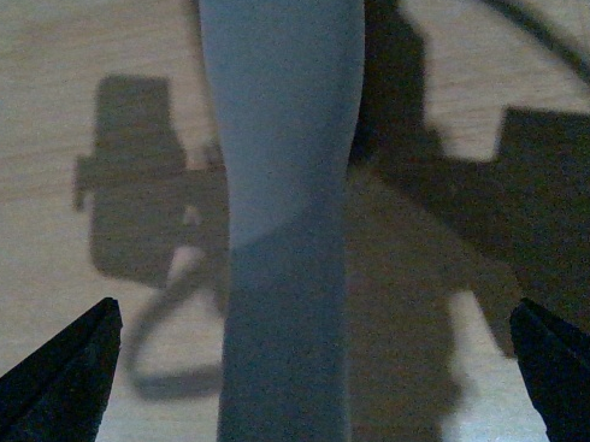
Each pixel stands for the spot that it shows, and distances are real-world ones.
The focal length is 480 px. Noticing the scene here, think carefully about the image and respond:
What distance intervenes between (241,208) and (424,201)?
0.078 m

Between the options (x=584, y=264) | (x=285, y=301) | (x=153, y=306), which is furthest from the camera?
(x=153, y=306)

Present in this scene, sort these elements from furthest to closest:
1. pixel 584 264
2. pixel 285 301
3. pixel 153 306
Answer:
pixel 153 306 → pixel 584 264 → pixel 285 301

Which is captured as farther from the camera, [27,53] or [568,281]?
[27,53]

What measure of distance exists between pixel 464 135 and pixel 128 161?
119 millimetres

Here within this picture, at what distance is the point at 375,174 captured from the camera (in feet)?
0.513

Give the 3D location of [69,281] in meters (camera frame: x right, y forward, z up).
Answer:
(-0.087, 0.181, -0.023)

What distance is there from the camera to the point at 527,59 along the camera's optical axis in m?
0.147

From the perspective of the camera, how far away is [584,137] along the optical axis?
142 millimetres

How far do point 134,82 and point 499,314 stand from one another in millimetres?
151

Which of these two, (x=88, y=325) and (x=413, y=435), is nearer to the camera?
(x=88, y=325)

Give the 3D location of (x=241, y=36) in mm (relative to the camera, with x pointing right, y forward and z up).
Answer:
(-11, 98, 38)

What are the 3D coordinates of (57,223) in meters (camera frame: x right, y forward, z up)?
(-0.093, 0.184, -0.001)

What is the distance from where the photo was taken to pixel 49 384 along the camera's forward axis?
2.91 inches

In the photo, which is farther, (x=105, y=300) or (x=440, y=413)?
(x=440, y=413)

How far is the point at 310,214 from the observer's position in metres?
0.092

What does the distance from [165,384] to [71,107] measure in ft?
0.371

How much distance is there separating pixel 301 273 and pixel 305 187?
0.055ft

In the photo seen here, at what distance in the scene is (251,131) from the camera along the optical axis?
96mm

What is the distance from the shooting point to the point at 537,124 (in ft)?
0.479

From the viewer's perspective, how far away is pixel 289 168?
0.306ft

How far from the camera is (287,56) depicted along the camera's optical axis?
96 millimetres

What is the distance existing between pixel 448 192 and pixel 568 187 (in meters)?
0.034
